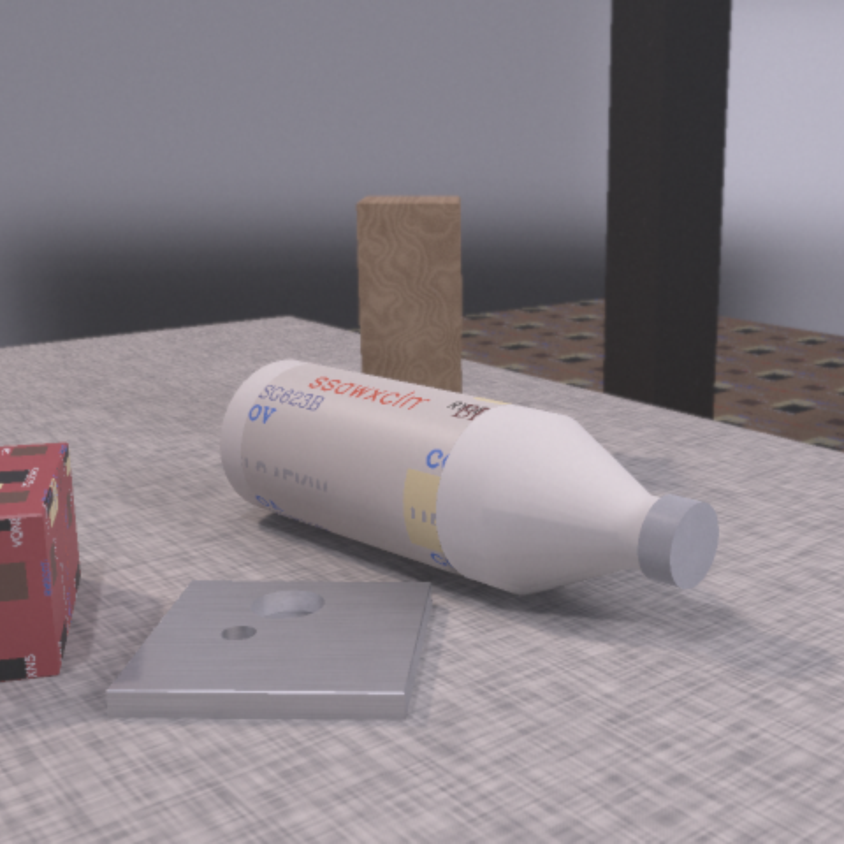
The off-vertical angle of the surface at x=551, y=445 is 58 deg.
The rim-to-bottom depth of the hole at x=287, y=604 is 0.8 centimetres.
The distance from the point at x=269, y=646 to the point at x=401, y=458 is 9.2 centimetres.
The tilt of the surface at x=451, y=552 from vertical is 26 deg.
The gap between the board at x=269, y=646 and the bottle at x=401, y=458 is 1.0 centimetres.
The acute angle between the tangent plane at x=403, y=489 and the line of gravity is 10 deg.
